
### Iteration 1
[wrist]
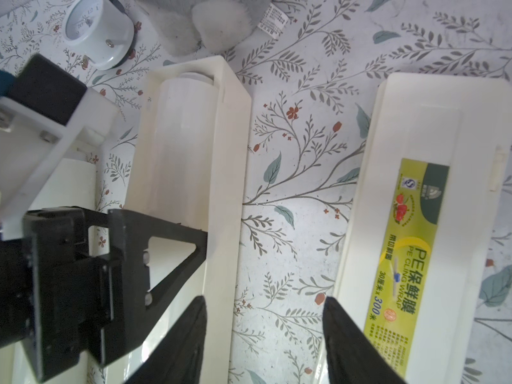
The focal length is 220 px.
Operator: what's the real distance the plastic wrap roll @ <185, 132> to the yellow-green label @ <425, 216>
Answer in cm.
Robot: 19.8

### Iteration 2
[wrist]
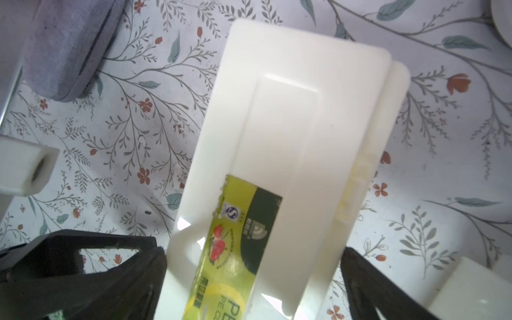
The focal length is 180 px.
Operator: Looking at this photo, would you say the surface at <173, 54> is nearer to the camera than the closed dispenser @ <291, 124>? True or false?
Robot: false

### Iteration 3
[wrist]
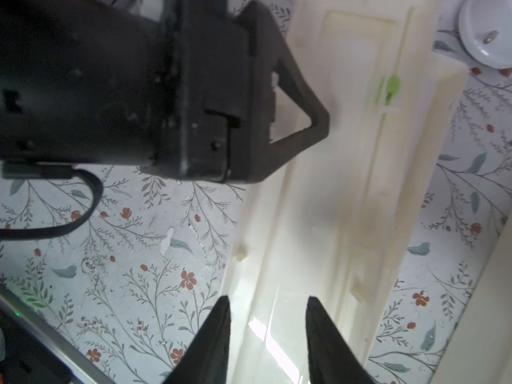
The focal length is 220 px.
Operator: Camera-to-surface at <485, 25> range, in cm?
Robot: 19.4
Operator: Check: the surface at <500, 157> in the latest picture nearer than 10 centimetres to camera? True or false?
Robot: false
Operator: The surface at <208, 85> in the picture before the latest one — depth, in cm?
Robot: 19.0
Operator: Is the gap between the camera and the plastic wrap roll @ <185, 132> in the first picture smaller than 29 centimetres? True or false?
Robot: true
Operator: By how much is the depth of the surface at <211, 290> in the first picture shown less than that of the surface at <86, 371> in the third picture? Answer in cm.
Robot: 6.6
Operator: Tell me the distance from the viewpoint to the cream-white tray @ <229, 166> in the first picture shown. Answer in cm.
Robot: 20.3
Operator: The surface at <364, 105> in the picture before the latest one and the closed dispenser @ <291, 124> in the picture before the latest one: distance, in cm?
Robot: 3.3
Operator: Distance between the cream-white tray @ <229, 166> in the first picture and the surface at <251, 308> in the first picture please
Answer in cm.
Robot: 13.4
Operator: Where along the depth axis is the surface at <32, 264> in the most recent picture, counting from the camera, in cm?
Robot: 25.8
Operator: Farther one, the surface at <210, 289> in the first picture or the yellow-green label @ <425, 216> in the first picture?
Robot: surface at <210, 289> in the first picture
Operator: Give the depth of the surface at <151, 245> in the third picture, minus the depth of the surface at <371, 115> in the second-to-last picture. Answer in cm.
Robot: 16.8
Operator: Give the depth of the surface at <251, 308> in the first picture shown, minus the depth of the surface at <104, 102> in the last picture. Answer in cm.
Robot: 15.0
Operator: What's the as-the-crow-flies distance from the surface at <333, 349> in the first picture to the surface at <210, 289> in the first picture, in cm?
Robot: 12.4
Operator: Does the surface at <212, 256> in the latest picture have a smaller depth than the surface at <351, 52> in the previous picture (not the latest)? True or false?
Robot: false
